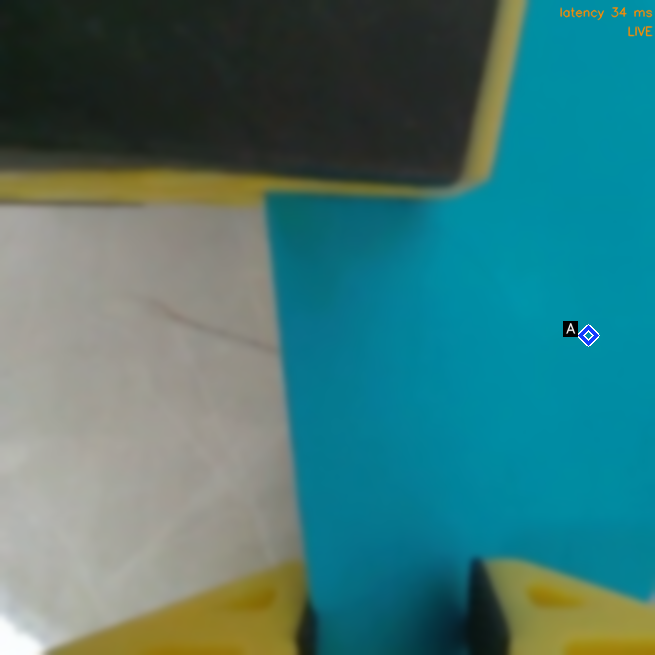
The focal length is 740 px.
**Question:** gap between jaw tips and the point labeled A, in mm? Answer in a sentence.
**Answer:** The straight-line distance between the gripper tips and the point labeled A is 48 mm.

